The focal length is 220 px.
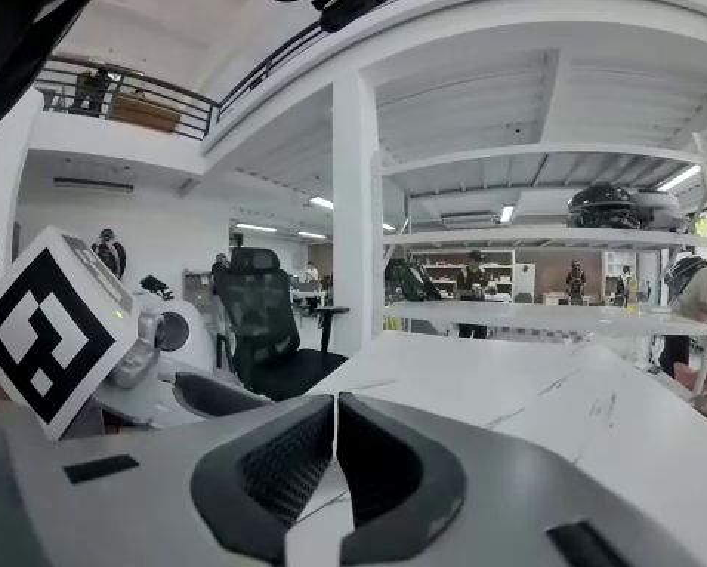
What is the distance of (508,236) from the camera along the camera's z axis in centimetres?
92.5

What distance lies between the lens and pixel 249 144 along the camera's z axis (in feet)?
6.48

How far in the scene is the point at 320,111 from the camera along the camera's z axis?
1599 millimetres

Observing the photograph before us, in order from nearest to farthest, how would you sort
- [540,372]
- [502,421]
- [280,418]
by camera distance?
[280,418] → [502,421] → [540,372]

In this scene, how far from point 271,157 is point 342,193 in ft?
6.81

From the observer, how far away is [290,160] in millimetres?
2795

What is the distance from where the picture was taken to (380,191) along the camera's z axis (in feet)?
4.21

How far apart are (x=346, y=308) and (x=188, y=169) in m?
2.89

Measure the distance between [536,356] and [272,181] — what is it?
12.972ft

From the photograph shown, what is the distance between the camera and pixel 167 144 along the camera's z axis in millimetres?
2108

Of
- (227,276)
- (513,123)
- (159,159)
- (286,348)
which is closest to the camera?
(227,276)

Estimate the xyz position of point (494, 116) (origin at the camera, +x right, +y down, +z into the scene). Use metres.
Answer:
(1.453, -1.681, 1.774)

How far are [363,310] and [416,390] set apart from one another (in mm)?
922

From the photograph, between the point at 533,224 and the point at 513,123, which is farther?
the point at 533,224

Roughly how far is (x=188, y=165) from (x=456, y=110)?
3233 millimetres

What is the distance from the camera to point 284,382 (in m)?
0.94

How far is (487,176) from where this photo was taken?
124.8 centimetres

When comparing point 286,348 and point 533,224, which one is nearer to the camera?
point 286,348

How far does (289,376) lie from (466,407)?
0.89m

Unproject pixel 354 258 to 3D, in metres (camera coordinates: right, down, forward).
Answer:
(0.005, -0.145, 1.287)

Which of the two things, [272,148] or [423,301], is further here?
[272,148]

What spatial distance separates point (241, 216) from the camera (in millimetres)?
4330

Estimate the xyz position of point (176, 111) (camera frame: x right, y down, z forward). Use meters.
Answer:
(-2.535, -2.533, 2.233)
